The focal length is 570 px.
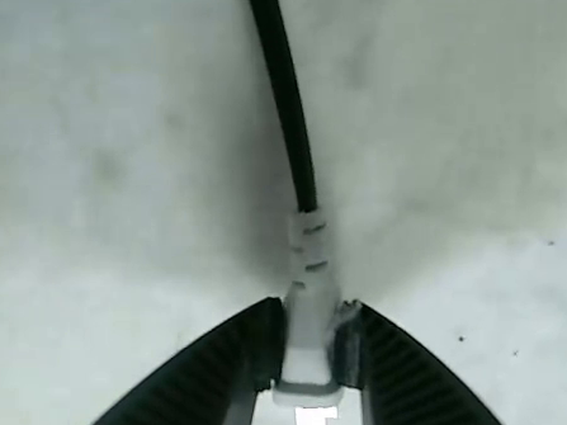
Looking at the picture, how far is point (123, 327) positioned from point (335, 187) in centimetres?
5.7

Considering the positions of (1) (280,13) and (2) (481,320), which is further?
(2) (481,320)

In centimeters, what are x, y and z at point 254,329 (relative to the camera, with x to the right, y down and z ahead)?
(-0.6, 2.4, 11.6)

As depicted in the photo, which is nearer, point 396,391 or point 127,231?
point 396,391

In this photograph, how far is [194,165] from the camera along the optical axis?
0.115 metres

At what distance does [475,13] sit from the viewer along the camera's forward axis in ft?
0.352

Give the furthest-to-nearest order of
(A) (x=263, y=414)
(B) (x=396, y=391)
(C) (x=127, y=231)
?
(A) (x=263, y=414)
(C) (x=127, y=231)
(B) (x=396, y=391)

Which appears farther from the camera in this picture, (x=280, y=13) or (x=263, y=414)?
(x=263, y=414)

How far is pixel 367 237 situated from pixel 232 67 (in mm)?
45

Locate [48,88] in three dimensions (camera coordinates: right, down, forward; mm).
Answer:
(-43, -22, 108)

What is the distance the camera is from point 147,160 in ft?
0.374

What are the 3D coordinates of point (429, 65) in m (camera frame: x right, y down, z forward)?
(0.028, -0.028, 0.110)

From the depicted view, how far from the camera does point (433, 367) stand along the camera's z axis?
0.340 ft

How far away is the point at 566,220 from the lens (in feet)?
0.414

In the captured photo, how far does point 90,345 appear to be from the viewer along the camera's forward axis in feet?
0.428

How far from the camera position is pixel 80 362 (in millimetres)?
132

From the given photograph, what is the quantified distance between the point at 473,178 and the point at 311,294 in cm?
4.2

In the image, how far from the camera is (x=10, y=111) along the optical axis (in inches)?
4.30

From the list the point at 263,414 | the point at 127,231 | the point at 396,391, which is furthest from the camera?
the point at 263,414

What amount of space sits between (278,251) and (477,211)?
0.145ft

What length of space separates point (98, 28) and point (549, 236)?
10.2 cm

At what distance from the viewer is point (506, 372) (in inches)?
5.62
